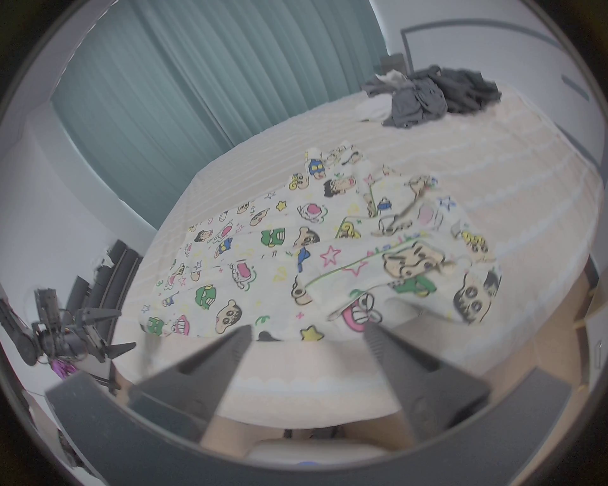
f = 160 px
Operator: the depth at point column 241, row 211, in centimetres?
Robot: 37 cm.
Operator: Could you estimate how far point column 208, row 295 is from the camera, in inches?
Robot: 9 in.
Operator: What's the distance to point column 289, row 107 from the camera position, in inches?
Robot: 46 in.
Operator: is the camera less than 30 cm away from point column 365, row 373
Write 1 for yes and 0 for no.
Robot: 1
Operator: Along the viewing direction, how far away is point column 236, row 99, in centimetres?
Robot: 104 cm.
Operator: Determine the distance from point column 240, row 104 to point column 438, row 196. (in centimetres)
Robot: 160 cm.
